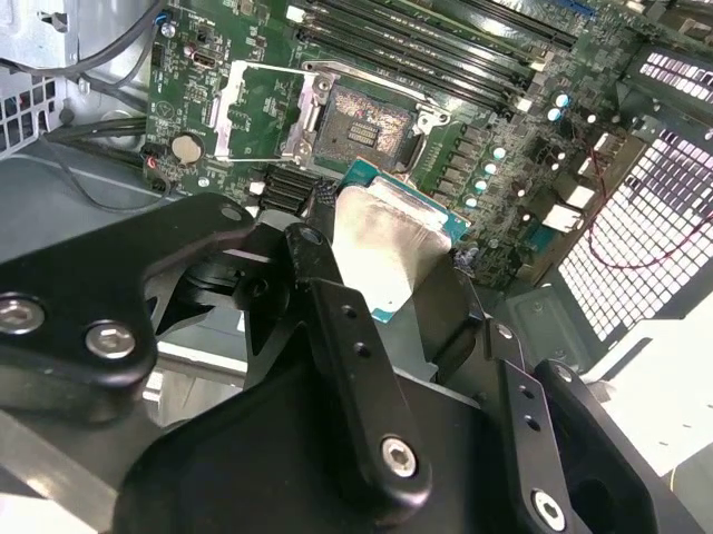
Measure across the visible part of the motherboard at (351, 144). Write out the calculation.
Physical span ≈ 32.1 cm
Edges: (147, 144), (622, 144)
Span in the image = 622 - 147 = 475 px
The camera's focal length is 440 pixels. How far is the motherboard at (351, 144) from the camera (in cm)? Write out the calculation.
Depth = focal length × physical span / span in the image = 440 × 32.1 / 475 = 29.7 cm
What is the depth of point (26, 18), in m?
0.193
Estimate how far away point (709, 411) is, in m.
0.487
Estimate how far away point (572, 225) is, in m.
0.308
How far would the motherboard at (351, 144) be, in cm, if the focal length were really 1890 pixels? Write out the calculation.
Depth = focal length × physical span / span in the image = 1890 × 32.1 / 475 = 127.7 cm
